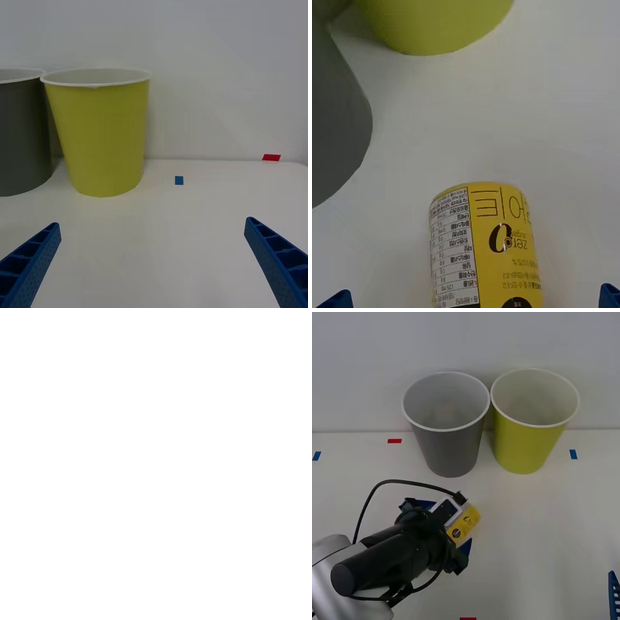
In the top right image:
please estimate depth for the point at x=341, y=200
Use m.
About 0.281m.

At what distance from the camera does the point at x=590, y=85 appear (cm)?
About 27.9cm.

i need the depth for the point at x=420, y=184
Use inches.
About 10.6in.

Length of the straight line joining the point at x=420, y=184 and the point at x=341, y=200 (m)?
About 0.071m.

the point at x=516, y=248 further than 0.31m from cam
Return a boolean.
False

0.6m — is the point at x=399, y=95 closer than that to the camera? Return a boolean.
True

